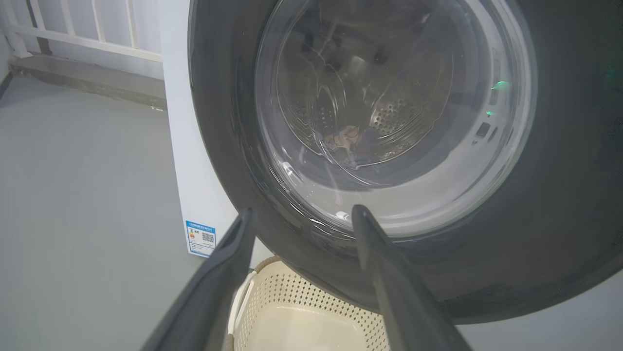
Between the blue-and-white label @ (200, 238) and point (303, 327), how far is it?
(A) 2857 millimetres (B) 1330 millimetres (C) 288 millimetres (D) 619 millimetres
Answer: C
What's the camera depth reading for the blue-and-white label @ (200, 238)?
(A) 300 millimetres (B) 508 millimetres
Answer: B
How much farther from the camera is point (66, 334) than point (203, 104)?
(A) 211 millimetres (B) 58 millimetres (C) 137 millimetres (D) 89 millimetres
Answer: D
